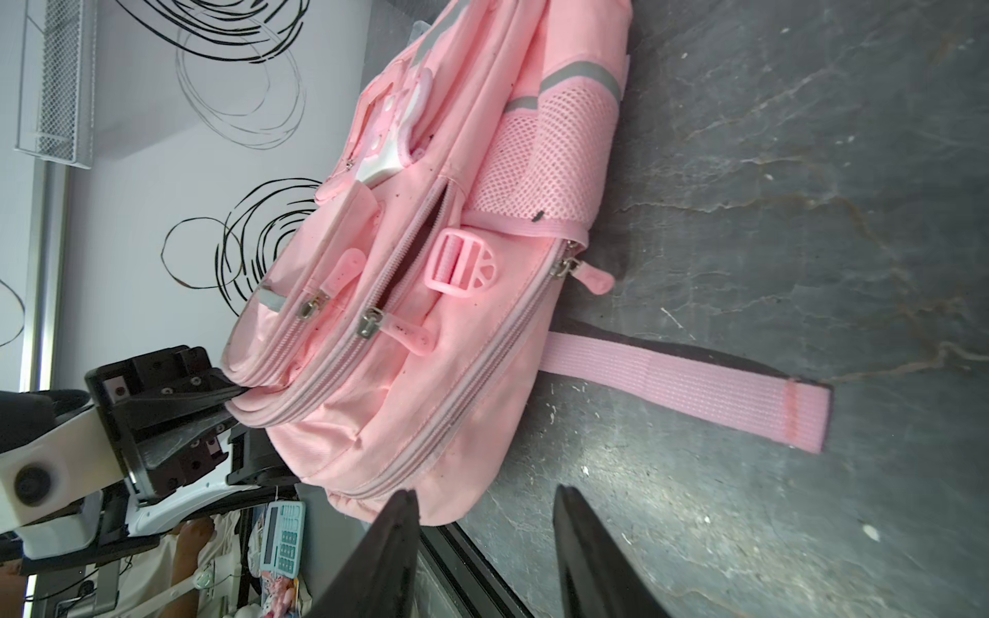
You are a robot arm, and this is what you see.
In a swap of the moulded plastic buckle seen at (462, 261) and the ribbed webbing strap seen at (685, 395), is the moulded plastic buckle seen at (462, 261)'s trip across the image toward the left or right?
Answer: right
Cropping away the half of the image with the ribbed webbing strap seen at (685, 395), which half would be kept, left or right?
Answer: left
